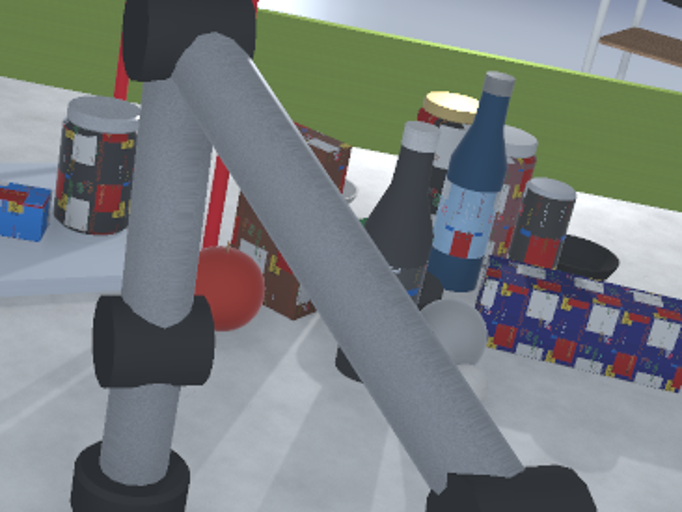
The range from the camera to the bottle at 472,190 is 1.225 m.
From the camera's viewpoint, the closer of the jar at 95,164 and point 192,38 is point 192,38.
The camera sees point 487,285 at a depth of 1.139 m.
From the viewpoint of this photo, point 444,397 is 0.607 m away.
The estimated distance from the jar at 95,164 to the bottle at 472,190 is 0.381 m.
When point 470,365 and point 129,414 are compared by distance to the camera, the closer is point 129,414.
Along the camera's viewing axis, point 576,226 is 1.537 m out.
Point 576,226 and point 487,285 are 0.435 m apart.
